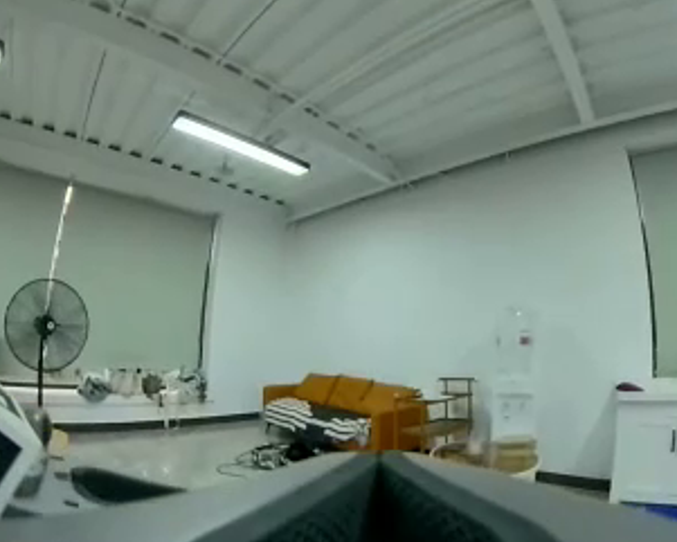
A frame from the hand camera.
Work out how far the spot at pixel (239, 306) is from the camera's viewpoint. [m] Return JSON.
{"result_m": 4.39}
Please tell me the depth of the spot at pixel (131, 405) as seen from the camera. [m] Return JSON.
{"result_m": 3.19}
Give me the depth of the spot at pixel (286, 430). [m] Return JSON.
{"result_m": 3.57}
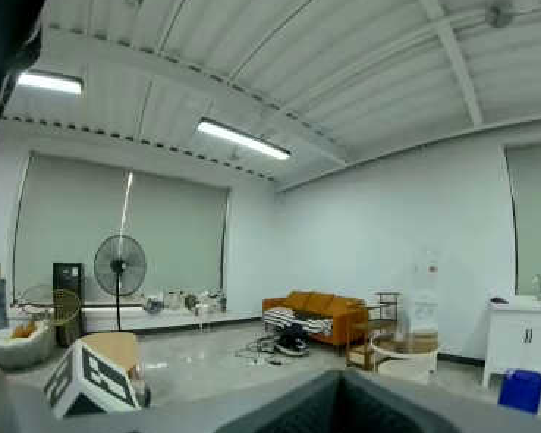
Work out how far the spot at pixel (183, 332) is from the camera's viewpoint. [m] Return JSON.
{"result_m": 3.37}
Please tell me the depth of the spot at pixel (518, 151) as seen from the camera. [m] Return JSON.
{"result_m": 1.51}
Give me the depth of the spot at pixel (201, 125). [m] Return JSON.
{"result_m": 2.45}
